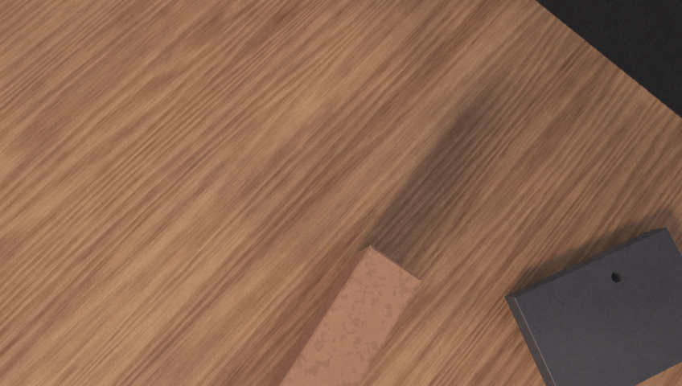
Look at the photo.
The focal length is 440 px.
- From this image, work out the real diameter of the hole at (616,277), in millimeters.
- 5 mm.
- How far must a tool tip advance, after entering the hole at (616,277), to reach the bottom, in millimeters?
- 5 mm.
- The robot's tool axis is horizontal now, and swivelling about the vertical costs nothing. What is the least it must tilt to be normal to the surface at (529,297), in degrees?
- 90 degrees.
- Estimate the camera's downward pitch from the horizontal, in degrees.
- 78 degrees.
